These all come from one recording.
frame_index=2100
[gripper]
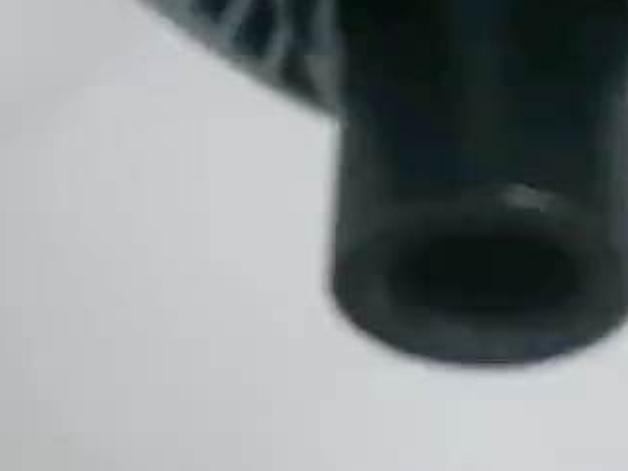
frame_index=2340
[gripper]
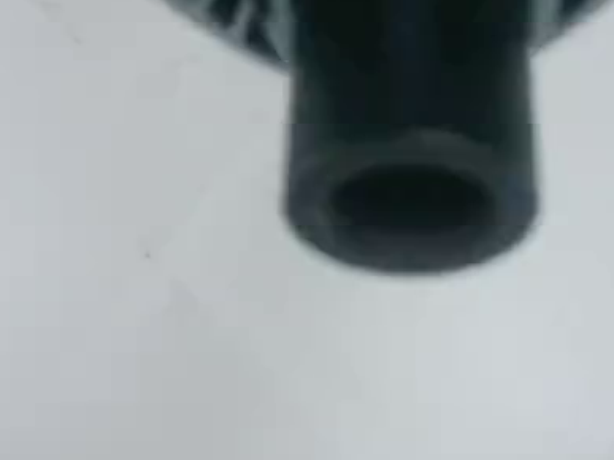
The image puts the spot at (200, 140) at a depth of 22 cm.
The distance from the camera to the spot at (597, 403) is 26 cm.
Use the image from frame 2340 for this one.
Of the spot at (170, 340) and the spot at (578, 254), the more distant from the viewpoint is the spot at (578, 254).
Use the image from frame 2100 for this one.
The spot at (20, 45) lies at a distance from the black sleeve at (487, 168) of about 19 cm.
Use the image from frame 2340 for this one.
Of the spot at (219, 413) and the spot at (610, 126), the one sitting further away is the spot at (610, 126).
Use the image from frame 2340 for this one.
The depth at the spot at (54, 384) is 21 cm.
